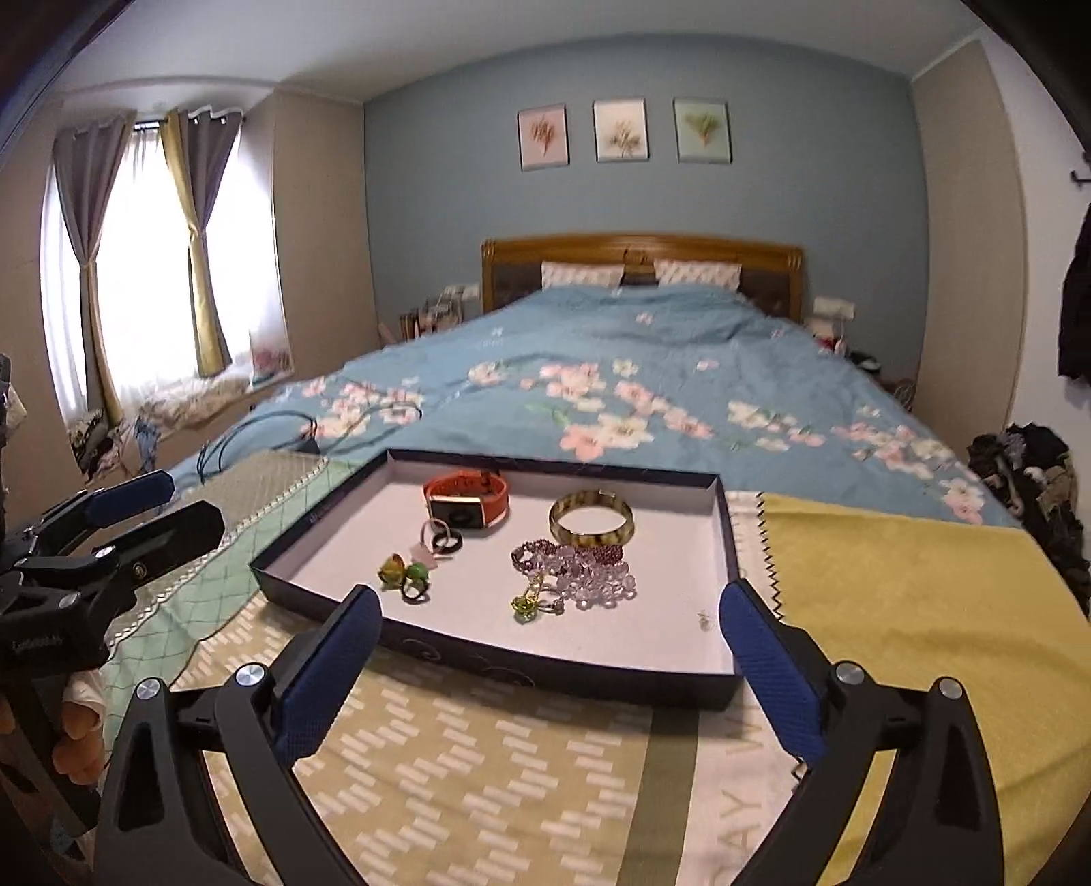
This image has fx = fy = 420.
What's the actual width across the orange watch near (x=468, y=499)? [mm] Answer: 62 mm
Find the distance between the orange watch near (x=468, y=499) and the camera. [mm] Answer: 299 mm
